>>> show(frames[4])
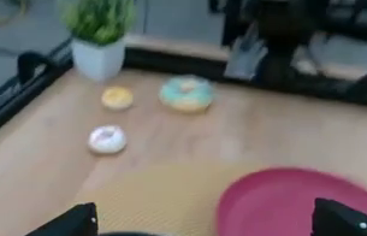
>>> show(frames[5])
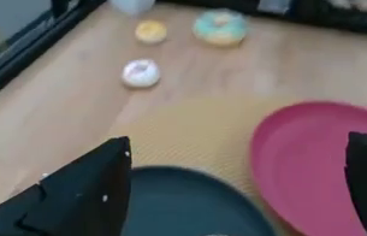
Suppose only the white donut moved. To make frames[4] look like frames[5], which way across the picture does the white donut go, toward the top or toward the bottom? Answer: Toward the top.
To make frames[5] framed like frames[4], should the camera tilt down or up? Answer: Up.
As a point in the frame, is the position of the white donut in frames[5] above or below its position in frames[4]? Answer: Above.
